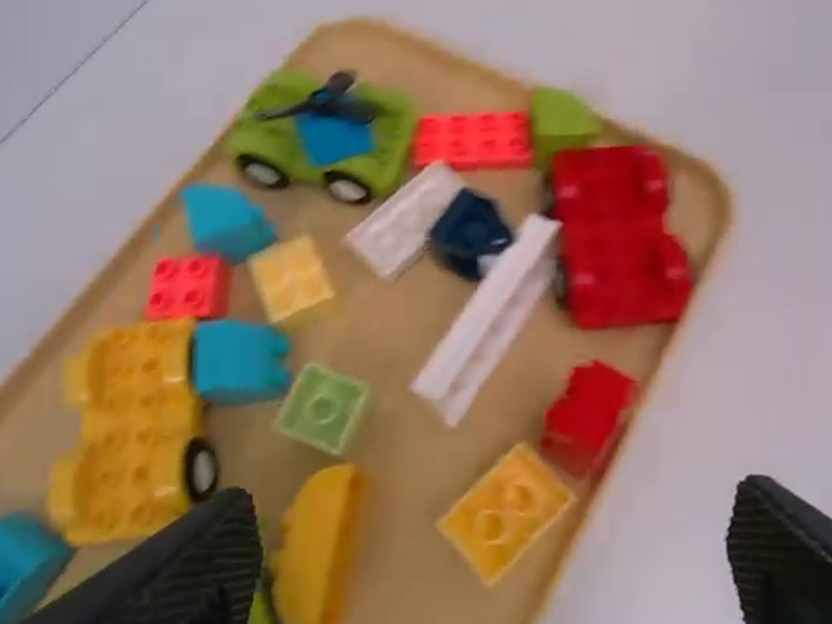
**If the robot exchanged the positions of the green block at (326, 410) and the yellow square block at (509, 512), would the green block at (326, 410) appear on the right or left of the yellow square block at (509, 512)?**
right

**If the gripper moved a little to the right in this view, would it get closer to the green wheeled car?**
no

**Rotate the picture so its right edge becomes the top. Is the yellow curved block at (321, 547) now above or below the yellow square block at (509, 512)?**
below

